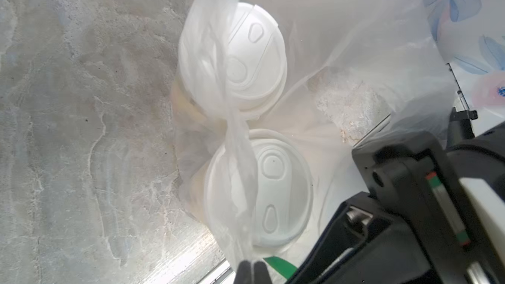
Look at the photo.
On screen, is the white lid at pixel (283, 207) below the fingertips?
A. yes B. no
B. no
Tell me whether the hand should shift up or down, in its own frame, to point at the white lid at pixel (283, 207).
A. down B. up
A. down
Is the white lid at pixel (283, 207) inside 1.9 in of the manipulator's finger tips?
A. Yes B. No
B. No
